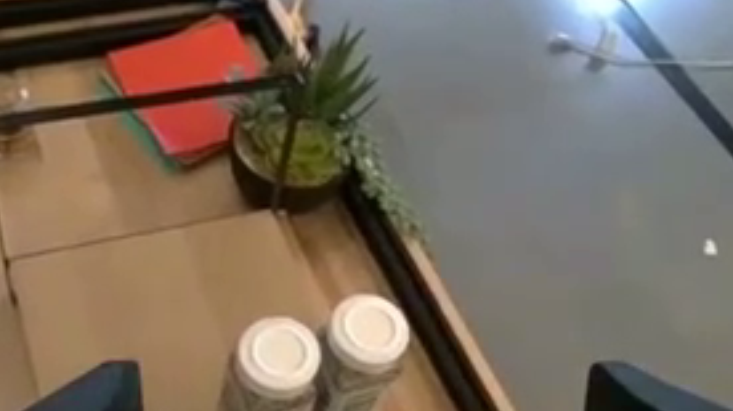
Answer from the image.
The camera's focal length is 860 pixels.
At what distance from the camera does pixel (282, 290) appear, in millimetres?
Approx. 615 mm
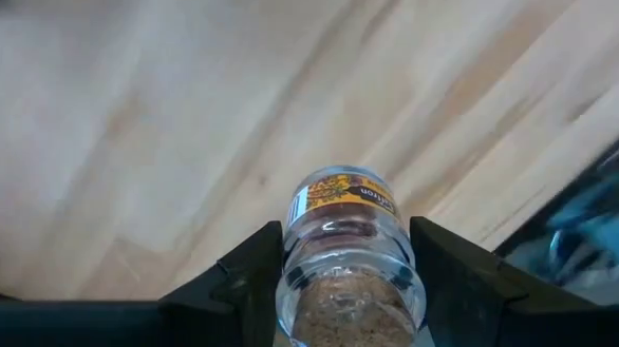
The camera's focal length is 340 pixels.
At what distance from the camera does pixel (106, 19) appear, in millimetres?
Approx. 219 mm
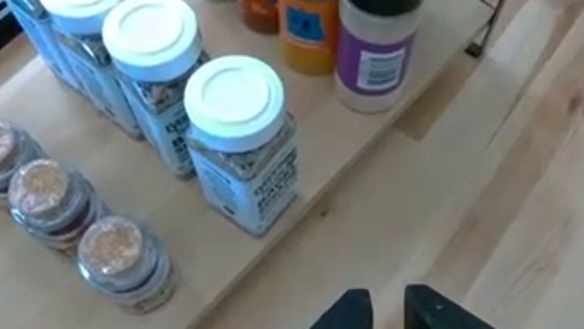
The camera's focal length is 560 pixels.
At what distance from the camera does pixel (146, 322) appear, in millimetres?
Approx. 316 mm
